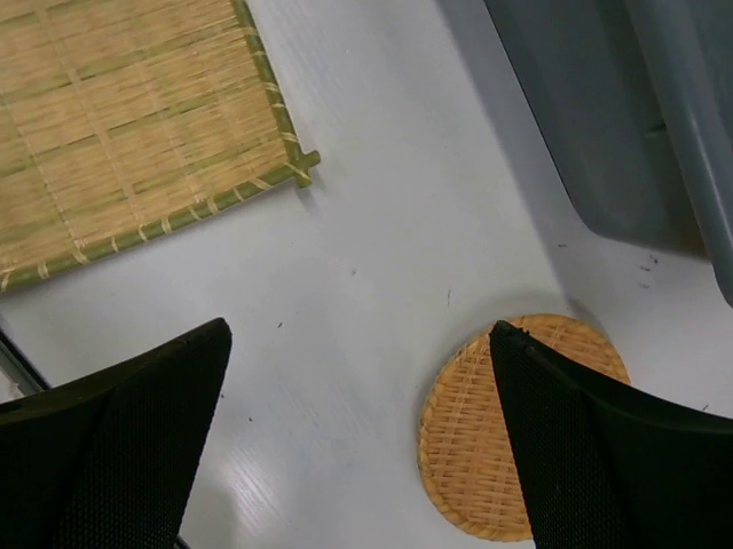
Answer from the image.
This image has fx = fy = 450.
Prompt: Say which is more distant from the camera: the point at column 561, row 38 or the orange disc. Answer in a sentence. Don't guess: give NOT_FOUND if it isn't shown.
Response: When the point at column 561, row 38 and the orange disc are compared by camera distance, the farther is the orange disc.

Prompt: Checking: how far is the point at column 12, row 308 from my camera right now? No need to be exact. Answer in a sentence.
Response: The camera sees the point at column 12, row 308 at a depth of 261 millimetres.

